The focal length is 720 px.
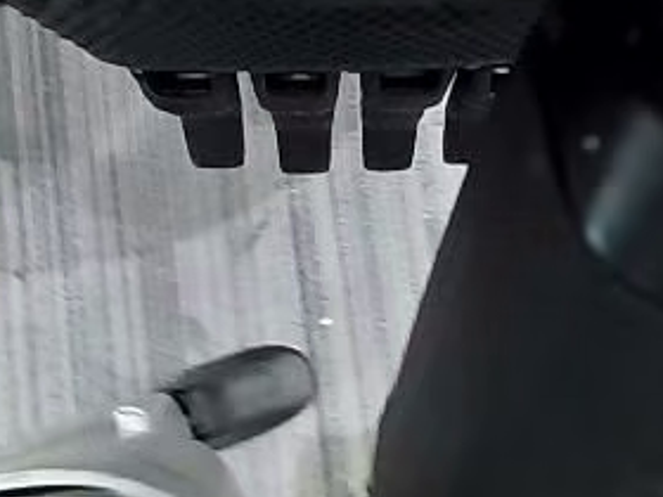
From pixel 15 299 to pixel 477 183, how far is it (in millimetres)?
606

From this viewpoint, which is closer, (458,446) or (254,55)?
(458,446)

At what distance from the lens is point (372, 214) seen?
2.098 ft

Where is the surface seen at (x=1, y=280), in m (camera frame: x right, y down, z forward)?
(-0.272, 0.027, 0.598)

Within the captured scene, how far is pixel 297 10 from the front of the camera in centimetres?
6.7

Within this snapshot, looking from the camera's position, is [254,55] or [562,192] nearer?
[562,192]

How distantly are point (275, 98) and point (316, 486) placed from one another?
52.7cm

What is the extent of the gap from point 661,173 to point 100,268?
0.604 meters

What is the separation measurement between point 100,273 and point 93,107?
14.5 cm

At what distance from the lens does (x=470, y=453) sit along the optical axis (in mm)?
57

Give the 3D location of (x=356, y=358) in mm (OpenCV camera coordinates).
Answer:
(22, 95, 616)

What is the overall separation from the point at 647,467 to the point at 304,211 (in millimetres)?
586

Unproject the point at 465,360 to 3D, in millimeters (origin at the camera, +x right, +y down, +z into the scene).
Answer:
(11, 9, 58)

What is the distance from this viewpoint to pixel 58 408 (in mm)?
587

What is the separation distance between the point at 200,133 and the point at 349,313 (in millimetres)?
479

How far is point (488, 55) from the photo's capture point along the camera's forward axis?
0.077 meters

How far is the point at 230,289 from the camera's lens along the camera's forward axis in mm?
615

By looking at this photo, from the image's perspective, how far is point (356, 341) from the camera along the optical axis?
2.030 feet

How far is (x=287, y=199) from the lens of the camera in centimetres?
63.3

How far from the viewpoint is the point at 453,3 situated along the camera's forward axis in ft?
0.213
